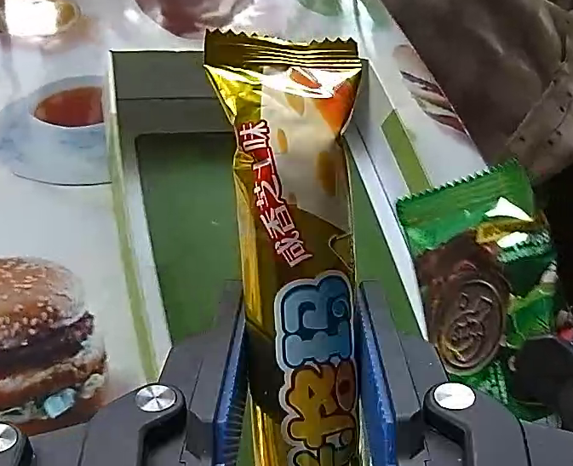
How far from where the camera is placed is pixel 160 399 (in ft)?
0.268

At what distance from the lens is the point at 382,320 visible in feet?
0.341

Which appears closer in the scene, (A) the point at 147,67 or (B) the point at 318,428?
(B) the point at 318,428

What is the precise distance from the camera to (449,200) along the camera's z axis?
0.161 meters

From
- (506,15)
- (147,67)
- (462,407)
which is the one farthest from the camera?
(506,15)

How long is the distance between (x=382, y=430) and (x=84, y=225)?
0.180 m

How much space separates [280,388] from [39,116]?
20.3cm

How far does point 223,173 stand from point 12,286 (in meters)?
0.116

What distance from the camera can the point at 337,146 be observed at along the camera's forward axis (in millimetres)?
105

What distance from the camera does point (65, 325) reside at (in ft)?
0.656

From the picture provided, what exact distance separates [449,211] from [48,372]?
0.529 feet

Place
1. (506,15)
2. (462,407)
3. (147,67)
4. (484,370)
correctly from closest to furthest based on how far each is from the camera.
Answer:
(462,407) < (484,370) < (147,67) < (506,15)

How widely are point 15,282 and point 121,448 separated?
15.7 centimetres

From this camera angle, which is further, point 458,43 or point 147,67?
point 458,43

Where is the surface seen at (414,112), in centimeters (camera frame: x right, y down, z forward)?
(8.4, -7.8, 32.9)

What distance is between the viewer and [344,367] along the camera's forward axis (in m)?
0.103

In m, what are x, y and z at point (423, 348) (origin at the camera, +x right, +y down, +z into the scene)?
(0.026, 0.023, 0.096)

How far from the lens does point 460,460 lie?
0.072 meters

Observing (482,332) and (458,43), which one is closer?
(482,332)

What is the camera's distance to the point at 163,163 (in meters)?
0.248

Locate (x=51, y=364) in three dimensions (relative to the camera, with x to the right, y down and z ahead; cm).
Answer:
(-9.3, 5.5, 19.0)

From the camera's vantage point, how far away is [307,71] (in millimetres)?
112

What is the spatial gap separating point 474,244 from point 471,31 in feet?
1.589
